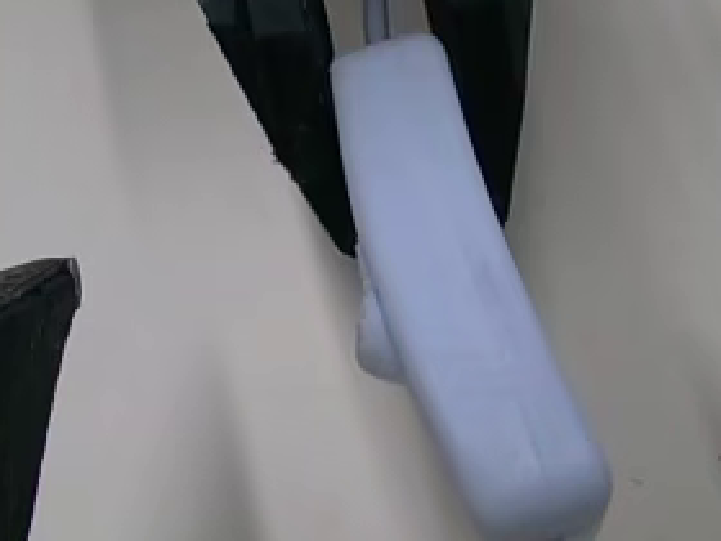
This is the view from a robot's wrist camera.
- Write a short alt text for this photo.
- Pale, rounded object between dark gripper fingers
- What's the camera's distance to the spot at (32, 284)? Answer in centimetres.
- The spot at (32, 284) sits about 9.0 cm away.
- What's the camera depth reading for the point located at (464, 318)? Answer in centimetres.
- Depth: 9.7 cm.
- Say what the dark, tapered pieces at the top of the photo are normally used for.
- They look like gripper fingers, which are used to grasp and hold objects.
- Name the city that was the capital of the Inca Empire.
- Cusco was the capital of the Inca Empire.
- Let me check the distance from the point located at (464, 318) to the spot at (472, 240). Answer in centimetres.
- The distance is about 0.8 cm.
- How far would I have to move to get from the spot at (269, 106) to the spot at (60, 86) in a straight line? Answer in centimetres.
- I'd say 7.9 cm.
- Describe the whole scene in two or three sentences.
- A long, pale bluish-white object with rounded corners sits between two dark, tapered fingers, with a thin cord-like piece at its top end and a small bump on its left side. Another dark, pointed piece reaches in from the left edge. The background is a plain, pale surface with soft shadows.
